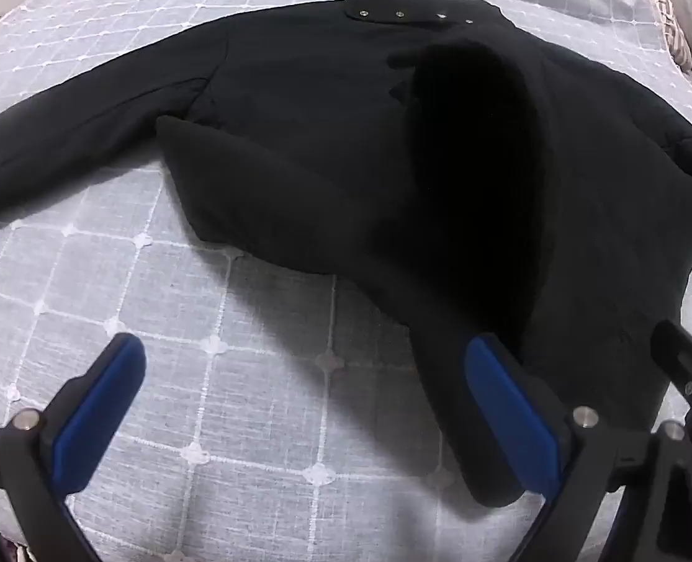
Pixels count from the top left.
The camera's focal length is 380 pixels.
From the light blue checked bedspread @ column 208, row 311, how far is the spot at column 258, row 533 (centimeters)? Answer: 15.1 centimeters
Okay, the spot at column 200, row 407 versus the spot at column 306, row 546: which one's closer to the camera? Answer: The spot at column 306, row 546
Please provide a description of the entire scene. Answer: A black, long-sleeved garment lies partly folded and rumpled on a pale cloth patterned with a grid of lines and small raised motifs. Metal snaps are visible along its collar. Dark gripper fingers with blue pads extend into the view from the bottom of the image.
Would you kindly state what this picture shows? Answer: The picture shows a rumpled black garment spread on a pale, grid-patterned cloth, with blue-padded gripper fingers in the foreground.
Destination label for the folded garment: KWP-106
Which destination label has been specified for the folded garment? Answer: KWP-106
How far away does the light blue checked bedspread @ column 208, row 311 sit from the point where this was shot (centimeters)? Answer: 24.8 centimeters
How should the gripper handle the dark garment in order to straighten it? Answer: It should pinch the folded lower edge gently and draw it outward slowly until the fabric lies flat.
